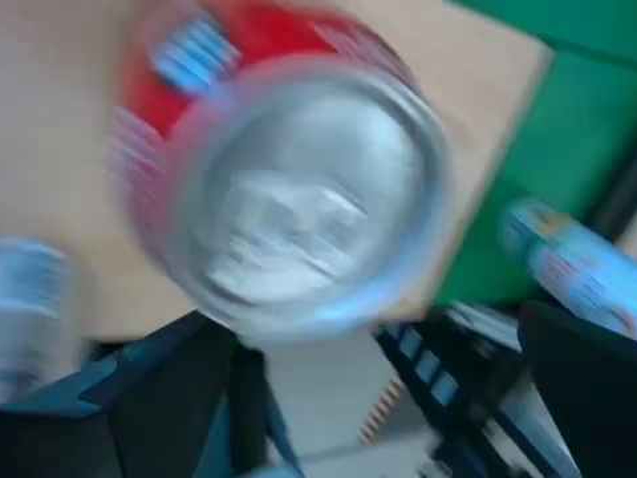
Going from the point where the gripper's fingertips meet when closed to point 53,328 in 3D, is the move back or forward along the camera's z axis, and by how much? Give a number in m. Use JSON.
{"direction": "forward", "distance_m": 0.042}

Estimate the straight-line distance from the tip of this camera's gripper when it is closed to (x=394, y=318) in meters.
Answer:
0.22

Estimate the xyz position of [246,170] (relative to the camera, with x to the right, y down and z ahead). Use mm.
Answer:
(-15, -14, 90)

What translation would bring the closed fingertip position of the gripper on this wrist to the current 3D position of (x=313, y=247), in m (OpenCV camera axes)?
(-0.016, -0.018, -0.014)

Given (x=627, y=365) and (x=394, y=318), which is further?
(x=394, y=318)

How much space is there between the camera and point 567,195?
15.07 inches

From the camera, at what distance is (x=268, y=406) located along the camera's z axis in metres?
0.83

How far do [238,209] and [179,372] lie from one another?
34 mm

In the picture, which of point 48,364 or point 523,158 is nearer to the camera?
point 48,364

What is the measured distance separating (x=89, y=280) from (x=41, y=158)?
0.201 feet

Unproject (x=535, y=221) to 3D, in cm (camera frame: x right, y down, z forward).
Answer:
(17.6, -1.4, 33.9)

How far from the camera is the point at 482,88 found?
0.23 m

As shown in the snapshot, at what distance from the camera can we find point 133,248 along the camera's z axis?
0.20 m

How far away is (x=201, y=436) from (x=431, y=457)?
59.9 centimetres

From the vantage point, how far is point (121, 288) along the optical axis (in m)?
0.21

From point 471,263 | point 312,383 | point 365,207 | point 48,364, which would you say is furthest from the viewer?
point 312,383

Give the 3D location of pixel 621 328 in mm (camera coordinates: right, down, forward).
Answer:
(201, 59, 272)

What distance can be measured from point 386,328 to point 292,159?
0.61 metres

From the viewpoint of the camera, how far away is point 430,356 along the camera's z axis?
58.1 centimetres

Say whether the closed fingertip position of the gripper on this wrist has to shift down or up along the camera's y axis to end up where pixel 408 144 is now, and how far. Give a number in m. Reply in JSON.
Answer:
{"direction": "up", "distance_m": 0.041}

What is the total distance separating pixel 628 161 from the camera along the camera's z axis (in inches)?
15.03

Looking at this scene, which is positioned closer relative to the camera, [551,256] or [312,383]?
[551,256]

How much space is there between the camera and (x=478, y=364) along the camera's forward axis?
1.707 ft

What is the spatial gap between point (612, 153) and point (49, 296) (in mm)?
437

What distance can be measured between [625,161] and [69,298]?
44.8cm

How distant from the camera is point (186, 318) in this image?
0.09m

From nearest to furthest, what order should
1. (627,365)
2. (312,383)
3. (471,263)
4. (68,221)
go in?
1. (627,365)
2. (68,221)
3. (471,263)
4. (312,383)
